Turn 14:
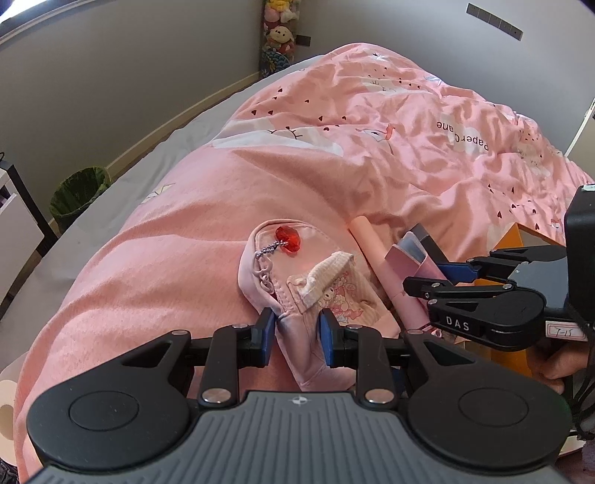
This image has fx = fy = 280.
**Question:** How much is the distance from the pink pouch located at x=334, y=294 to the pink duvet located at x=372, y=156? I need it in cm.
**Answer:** 30.0

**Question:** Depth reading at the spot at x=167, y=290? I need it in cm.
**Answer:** 15.3

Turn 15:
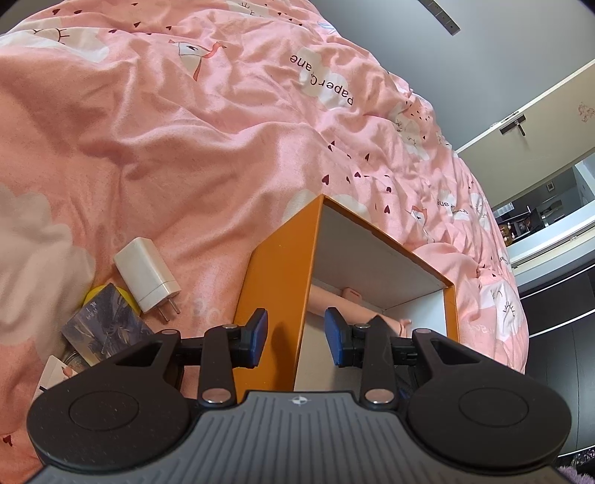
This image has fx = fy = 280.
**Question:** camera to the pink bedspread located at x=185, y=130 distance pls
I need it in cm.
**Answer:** 22.6

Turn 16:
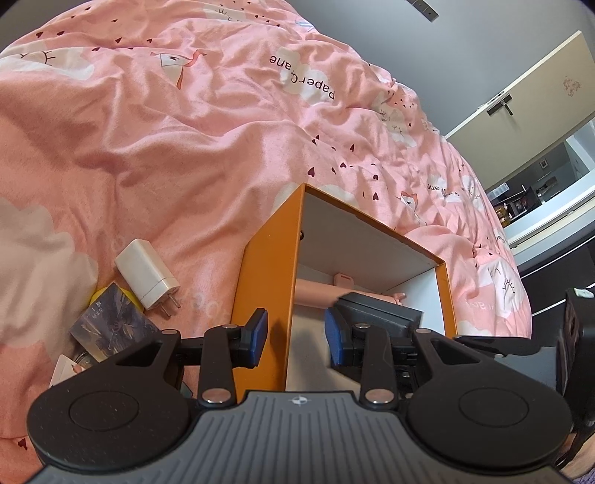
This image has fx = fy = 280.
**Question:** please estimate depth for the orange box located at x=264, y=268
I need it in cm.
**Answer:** 22.6

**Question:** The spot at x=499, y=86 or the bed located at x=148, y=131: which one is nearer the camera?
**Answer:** bed located at x=148, y=131

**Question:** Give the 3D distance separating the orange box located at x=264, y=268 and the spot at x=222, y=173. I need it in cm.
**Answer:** 12.9

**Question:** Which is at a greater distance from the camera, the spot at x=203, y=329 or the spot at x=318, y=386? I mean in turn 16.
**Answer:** spot at x=318, y=386

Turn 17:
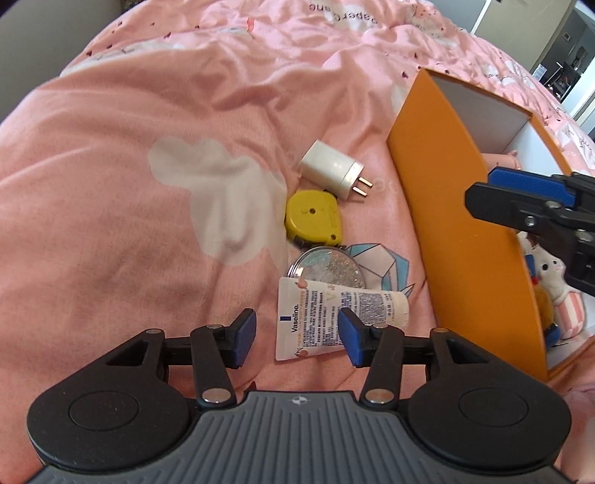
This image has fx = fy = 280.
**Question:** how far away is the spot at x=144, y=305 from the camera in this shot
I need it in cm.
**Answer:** 11.5

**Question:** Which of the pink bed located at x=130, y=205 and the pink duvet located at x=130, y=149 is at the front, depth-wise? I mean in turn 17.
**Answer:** pink bed

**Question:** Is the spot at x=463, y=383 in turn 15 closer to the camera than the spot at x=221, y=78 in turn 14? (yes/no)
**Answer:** yes

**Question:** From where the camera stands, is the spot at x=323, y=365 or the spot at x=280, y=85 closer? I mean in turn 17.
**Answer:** spot at x=323, y=365

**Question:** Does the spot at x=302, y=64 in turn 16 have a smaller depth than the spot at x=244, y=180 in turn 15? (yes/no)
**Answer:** no

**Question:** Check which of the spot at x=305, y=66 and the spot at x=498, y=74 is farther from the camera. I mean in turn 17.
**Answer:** spot at x=498, y=74

